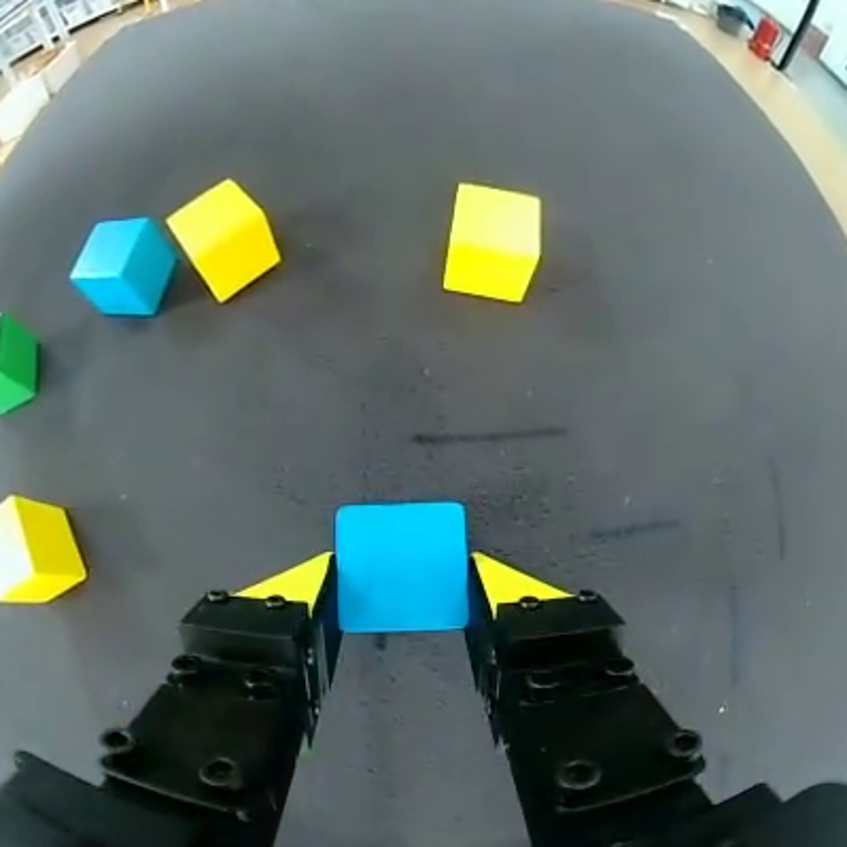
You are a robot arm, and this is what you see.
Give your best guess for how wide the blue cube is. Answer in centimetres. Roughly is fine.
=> Around 3 cm
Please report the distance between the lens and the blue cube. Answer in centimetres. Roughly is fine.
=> Around 10 cm
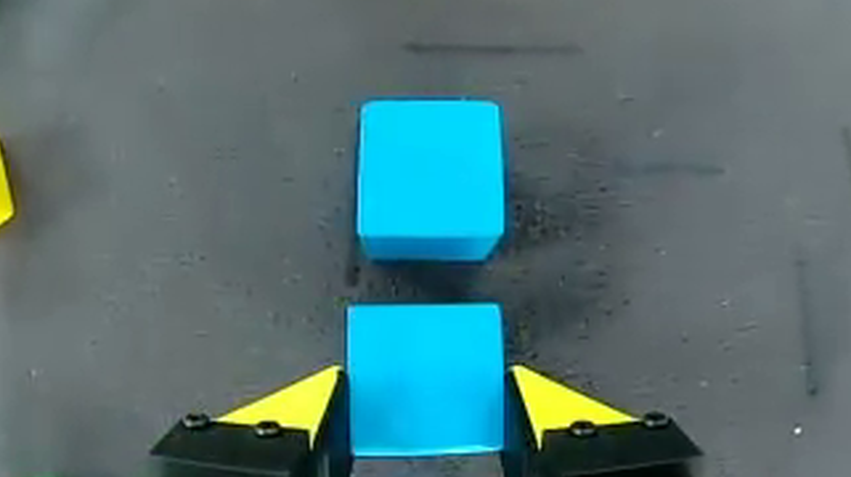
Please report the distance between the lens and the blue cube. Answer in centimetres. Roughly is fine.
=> Around 10 cm
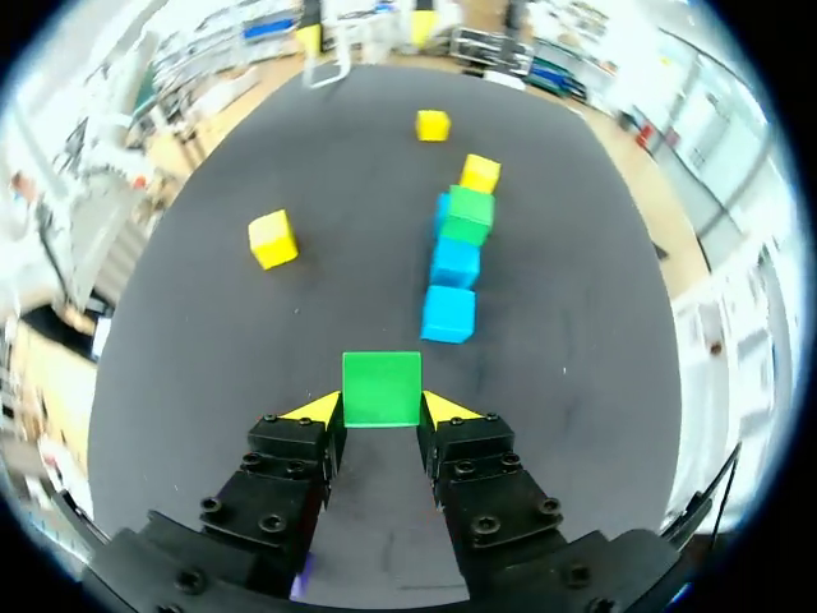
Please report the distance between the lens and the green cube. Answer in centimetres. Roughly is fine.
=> Around 10 cm
